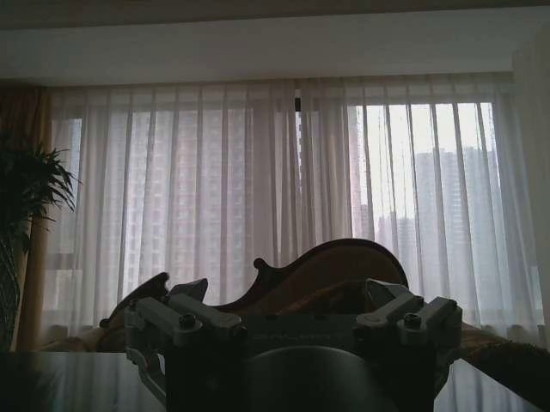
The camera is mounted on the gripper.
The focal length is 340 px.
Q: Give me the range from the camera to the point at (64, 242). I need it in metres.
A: ~2.6m
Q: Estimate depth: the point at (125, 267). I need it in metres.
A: ~2.5m
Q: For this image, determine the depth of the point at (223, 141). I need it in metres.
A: ~2.6m
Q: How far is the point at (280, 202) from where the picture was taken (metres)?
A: ~2.5m
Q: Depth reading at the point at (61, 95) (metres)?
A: ~2.7m
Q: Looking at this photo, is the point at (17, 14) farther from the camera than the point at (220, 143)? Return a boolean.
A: false
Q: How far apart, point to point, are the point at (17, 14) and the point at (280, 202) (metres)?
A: ~1.9m
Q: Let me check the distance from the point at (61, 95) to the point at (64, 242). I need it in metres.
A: ~1.2m
